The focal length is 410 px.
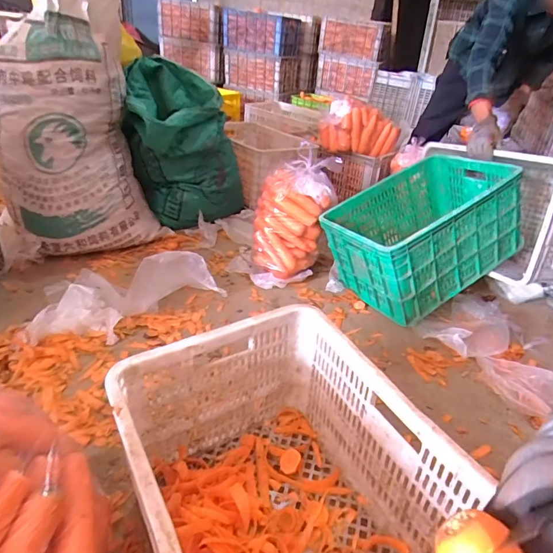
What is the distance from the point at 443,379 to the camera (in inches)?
38.66

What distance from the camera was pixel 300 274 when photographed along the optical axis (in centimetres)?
128.3

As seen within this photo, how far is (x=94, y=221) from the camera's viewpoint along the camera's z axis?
125.4cm

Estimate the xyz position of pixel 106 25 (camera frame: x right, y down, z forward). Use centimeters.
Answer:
(-47.3, -70.4, 115.3)

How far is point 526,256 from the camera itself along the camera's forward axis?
1.300 metres

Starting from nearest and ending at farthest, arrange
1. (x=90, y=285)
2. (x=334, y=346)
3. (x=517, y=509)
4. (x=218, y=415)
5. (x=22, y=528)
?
(x=517, y=509) < (x=22, y=528) < (x=334, y=346) < (x=218, y=415) < (x=90, y=285)

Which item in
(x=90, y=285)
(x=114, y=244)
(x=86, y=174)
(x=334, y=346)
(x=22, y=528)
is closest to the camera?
(x=22, y=528)

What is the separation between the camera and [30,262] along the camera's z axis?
126.0 cm

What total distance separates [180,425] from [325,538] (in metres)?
0.298

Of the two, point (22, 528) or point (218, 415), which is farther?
point (218, 415)

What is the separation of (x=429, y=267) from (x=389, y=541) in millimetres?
626

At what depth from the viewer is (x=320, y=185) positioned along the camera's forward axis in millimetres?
1261

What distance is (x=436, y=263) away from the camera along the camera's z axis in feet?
3.408

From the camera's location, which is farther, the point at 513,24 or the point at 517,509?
the point at 513,24

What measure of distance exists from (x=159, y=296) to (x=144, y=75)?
2.551 feet

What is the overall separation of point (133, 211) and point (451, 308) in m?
1.076

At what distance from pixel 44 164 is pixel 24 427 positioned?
0.834 meters

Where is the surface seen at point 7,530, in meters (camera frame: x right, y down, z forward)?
(-0.306, 0.289, 0.500)

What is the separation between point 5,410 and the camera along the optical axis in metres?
0.568

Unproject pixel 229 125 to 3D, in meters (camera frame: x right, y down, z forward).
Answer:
(-0.234, -0.765, 2.055)

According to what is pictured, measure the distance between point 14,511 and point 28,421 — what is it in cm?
11.0

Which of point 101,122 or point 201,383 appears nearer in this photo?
point 201,383

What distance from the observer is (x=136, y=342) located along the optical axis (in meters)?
1.017
